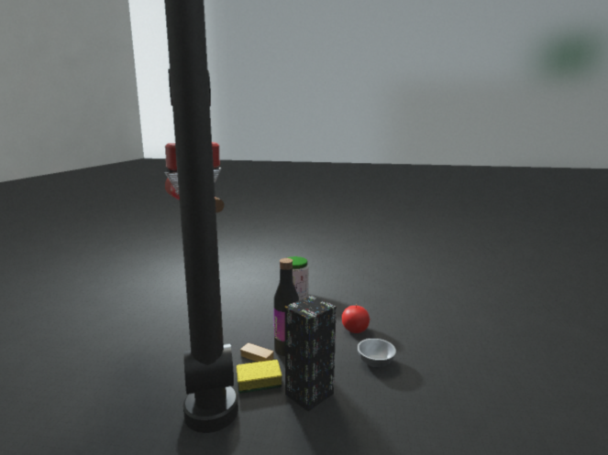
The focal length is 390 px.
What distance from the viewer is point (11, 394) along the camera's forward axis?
2.626 feet

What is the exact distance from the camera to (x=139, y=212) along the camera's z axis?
7.689 ft

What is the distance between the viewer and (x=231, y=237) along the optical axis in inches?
73.35

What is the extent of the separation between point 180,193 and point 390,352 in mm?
600

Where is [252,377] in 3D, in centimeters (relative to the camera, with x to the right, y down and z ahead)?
(-10.6, 31.0, 80.5)

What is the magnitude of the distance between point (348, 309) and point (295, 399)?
0.308 meters

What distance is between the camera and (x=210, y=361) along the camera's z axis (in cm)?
68.7

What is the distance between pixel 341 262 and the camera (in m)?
1.545

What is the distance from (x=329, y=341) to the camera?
2.476 ft

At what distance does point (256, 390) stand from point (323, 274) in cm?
66.1

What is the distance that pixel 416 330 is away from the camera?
1.046m

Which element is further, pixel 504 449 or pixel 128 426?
pixel 128 426

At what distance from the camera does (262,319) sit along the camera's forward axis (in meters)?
1.101

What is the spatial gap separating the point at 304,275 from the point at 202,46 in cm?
74.6

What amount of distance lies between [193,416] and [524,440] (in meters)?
0.585

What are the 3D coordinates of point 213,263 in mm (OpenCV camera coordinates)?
(-153, 61, 659)

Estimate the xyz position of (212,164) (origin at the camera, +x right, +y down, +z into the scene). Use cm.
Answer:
(-15.0, -10.3, 63.7)

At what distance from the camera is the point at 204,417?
0.692 m

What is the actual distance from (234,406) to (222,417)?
0.100ft
